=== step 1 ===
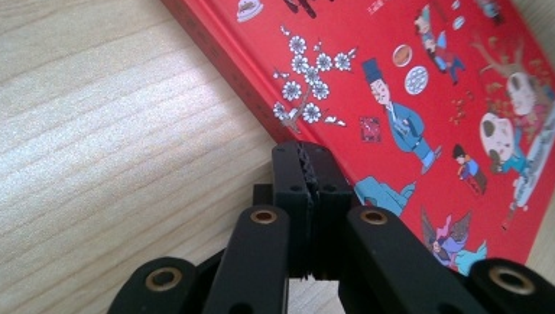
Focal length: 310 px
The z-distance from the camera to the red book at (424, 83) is 130 mm.
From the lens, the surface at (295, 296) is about 106 mm away.
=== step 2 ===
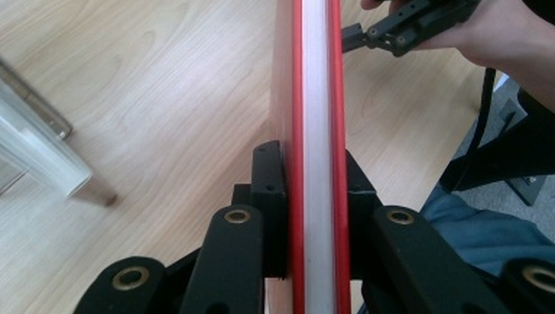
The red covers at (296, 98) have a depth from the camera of 78 mm.
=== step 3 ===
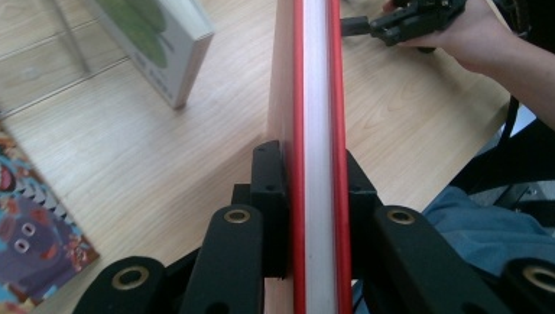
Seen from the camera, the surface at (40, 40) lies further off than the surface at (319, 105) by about 198 mm.
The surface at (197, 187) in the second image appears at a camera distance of 298 mm.
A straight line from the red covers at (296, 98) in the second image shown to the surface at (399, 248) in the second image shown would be 41 mm long.
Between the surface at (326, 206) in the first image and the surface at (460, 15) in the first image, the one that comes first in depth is the surface at (326, 206) in the first image.
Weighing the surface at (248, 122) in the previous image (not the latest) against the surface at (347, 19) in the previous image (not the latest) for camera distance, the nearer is the surface at (248, 122) in the previous image (not the latest).
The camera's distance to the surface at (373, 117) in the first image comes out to 109 mm.
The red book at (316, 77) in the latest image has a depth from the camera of 82 mm.
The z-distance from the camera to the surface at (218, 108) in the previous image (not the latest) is 319 mm.
